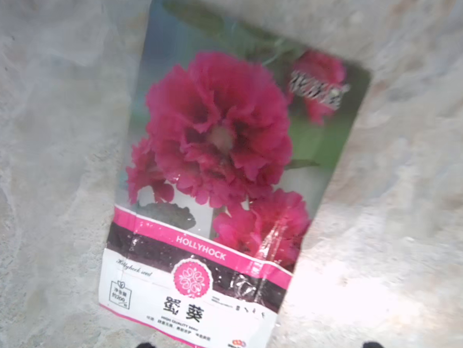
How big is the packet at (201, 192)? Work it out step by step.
Physical size ≈ 17.8 cm
Opposite edges: (150, 326), (265, 30)
Apparent size = √((265 − 150)² + (326 − 30)²) = 318 px
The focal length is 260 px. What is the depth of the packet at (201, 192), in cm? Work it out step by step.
Distance from the camera = focal length × physical size ÷ apparent size = 260 × 17.8 ÷ 318 = 14.6 cm
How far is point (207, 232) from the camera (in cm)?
15.2
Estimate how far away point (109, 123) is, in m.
0.147
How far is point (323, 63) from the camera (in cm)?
12.9
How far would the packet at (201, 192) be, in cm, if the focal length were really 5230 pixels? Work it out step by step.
Distance from the camera = focal length × physical size ÷ apparent size = 5230 × 17.8 ÷ 318 = 292.7 cm
